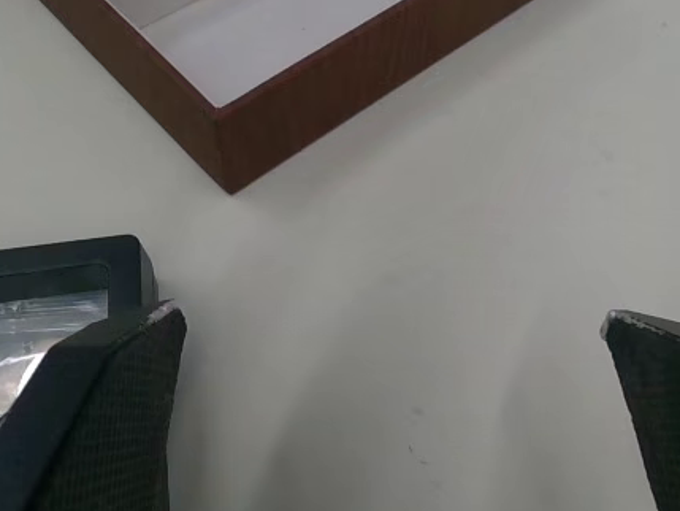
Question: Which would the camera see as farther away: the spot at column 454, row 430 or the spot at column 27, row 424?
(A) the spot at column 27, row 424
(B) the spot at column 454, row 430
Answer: B

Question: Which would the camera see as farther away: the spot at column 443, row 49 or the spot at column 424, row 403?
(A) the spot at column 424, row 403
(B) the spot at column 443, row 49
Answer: B

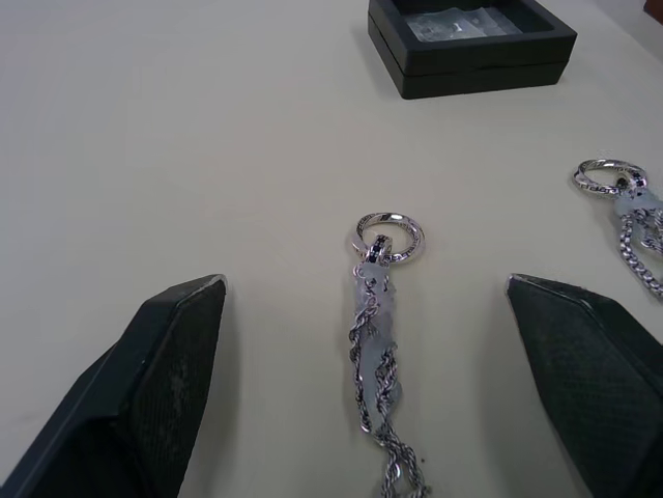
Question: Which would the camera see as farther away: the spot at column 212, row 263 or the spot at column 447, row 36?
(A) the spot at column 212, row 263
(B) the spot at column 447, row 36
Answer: B

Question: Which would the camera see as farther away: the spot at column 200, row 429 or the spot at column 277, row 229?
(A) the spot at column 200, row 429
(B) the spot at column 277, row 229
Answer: B

